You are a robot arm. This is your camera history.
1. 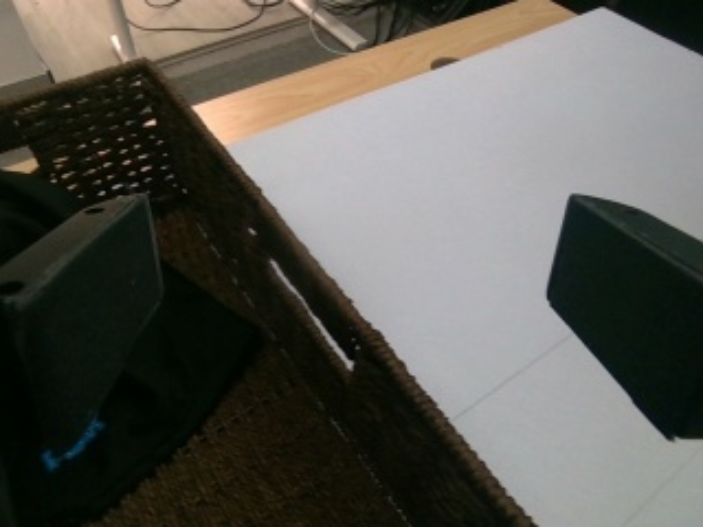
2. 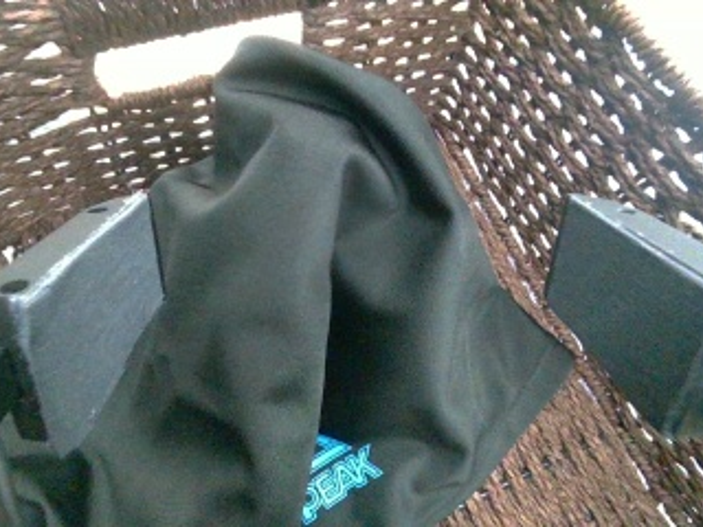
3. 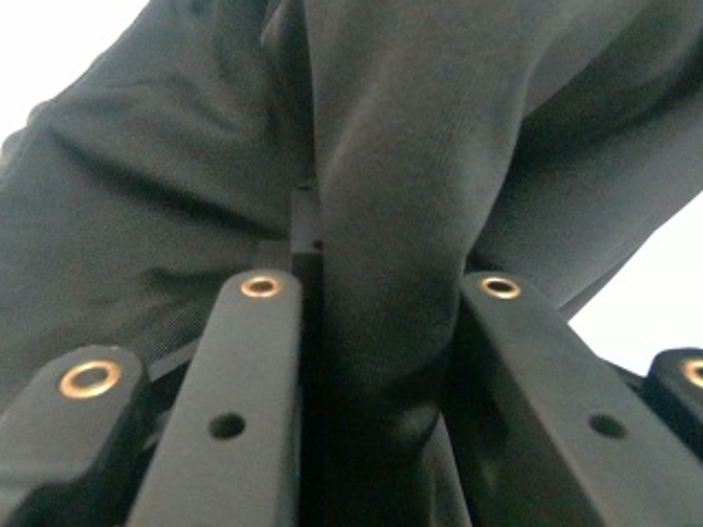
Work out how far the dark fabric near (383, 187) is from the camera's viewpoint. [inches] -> 3.0
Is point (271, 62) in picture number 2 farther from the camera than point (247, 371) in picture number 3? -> Yes
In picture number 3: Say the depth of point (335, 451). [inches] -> 3.4
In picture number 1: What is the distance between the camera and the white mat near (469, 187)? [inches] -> 16.2
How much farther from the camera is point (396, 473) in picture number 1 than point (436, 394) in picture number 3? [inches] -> 5.5
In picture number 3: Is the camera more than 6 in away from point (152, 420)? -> No
